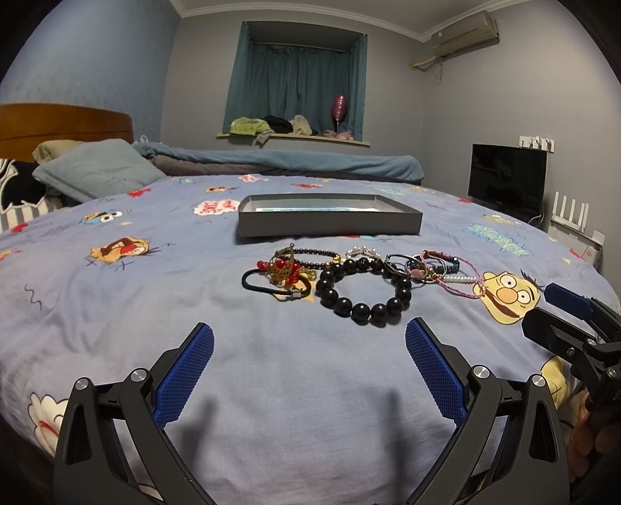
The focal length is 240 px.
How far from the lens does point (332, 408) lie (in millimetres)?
111

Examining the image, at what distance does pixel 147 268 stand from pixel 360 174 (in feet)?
4.226

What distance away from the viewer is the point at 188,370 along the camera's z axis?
2.99 inches

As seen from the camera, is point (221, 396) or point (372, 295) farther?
point (372, 295)

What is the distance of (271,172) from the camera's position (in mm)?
1260

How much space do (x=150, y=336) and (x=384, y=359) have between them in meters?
0.163

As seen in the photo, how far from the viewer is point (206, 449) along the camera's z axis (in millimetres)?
78

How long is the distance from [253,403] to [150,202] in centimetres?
60.1

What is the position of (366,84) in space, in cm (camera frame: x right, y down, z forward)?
(61.1, -189.8, 208.3)

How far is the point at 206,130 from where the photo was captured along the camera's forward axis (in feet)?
6.732

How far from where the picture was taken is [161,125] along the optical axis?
1.897 m

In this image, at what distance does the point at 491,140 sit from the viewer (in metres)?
1.389

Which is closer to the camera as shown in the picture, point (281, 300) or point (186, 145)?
point (281, 300)

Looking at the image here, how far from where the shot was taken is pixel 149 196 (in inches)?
22.94

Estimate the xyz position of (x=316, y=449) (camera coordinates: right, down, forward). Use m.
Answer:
(0.003, 0.092, 0.087)

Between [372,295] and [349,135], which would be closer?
[372,295]

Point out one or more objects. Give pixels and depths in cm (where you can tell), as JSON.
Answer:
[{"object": "thin bangles", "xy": [411, 264]}, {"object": "open grey box", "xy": [330, 219], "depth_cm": 33.5}, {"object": "black bead bracelet", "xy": [363, 289]}, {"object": "bedsheet", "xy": [116, 310], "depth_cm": 14.5}]

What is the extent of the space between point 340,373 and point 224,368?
0.071 metres
